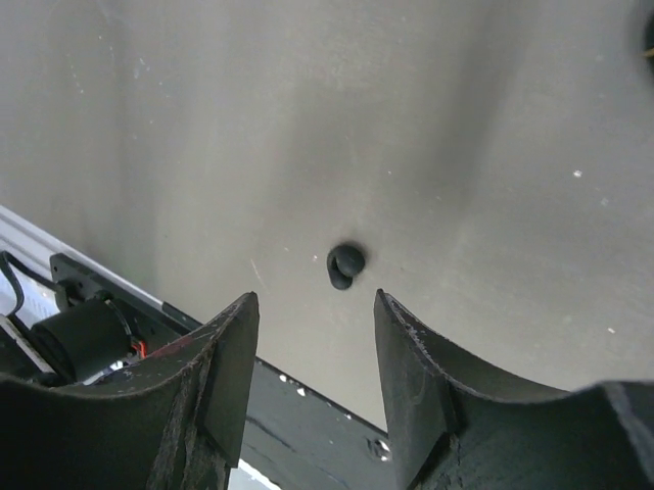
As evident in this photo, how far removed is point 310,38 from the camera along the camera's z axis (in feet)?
0.660

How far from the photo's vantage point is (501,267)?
0.631 feet

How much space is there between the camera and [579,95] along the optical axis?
15.5cm

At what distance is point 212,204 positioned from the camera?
27.4 centimetres

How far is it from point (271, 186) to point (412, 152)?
0.090m

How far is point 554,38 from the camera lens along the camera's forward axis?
153 mm

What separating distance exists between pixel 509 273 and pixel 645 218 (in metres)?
0.057

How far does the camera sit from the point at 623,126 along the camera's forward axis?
152 millimetres

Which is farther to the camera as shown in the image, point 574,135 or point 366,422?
point 366,422

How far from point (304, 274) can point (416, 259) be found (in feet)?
0.246

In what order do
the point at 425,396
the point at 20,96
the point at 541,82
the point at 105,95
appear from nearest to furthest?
the point at 425,396 → the point at 541,82 → the point at 105,95 → the point at 20,96

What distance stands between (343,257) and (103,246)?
251mm

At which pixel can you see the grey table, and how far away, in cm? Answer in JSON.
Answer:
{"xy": [491, 153], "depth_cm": 17.8}

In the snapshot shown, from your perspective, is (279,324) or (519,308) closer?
(519,308)

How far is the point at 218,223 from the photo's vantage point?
277mm

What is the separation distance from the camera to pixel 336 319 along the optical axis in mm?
253

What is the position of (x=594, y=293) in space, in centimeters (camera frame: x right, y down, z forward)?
(11.9, 2.0, 17.6)

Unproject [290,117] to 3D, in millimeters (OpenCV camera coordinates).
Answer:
(-20, -72, 222)
